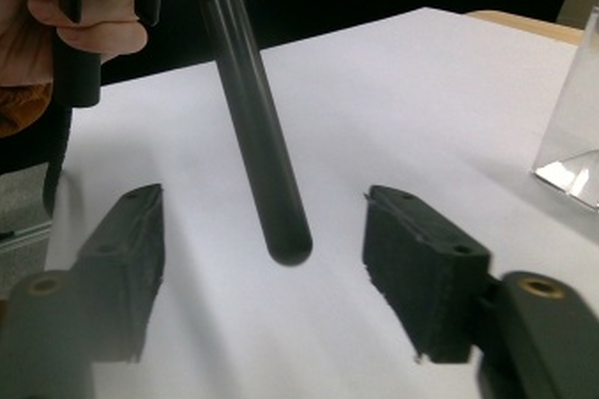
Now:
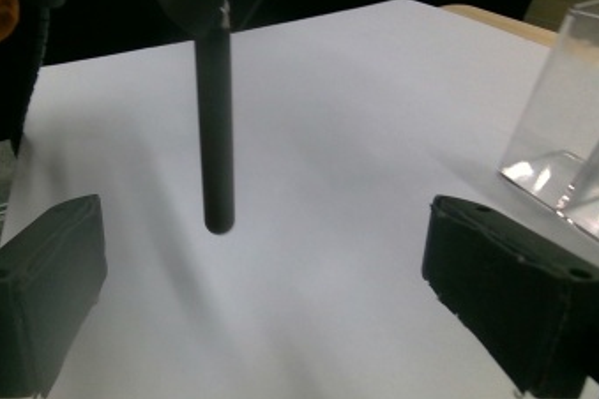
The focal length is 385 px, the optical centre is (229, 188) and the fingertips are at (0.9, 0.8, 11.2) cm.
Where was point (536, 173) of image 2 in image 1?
[572, 173]
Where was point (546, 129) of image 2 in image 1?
[580, 127]
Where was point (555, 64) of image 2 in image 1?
[583, 61]
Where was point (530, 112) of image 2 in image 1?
[561, 110]
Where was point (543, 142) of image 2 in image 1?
[578, 140]
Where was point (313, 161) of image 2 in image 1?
[340, 169]
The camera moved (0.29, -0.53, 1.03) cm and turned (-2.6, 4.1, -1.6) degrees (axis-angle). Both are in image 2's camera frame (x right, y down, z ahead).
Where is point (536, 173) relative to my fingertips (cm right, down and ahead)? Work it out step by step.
Match in image 1: (572, 173)
Lens distortion: small
With the camera's turn undone = (572, 173) rotated by (2.6, -4.1, 1.6) degrees = (527, 166)
Shift in x = 527 - 536 = -9 px, too small to triangulate
Estimated depth: about 21.6 cm
Right of the camera: about 17.4 cm
Down from the camera: about -0.8 cm
Offset = (right, down, depth) - fingertips = (17.4, -0.8, 21.6) - (0.9, 0.8, 11.2) = (16.5, -1.6, 10.4) cm
Would closing now pinch that exact spot? no
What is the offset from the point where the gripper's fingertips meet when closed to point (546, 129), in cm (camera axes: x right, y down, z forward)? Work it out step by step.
Match in image 1: (580, 127)
Lens distortion: small
With the camera's turn undone = (580, 127) rotated by (2.6, -4.1, 1.6) degrees = (537, 122)
Shift in x = 537 - 546 = -9 px, too small to triangulate
Estimated depth: about 20.4 cm
Right of the camera: about 17.0 cm
Down from the camera: about -3.2 cm
Offset = (right, down, depth) - fingertips = (17.0, -3.2, 20.4) - (0.9, 0.8, 11.2) = (16.1, -4.0, 9.2) cm
Would closing now pinch that exact spot? no
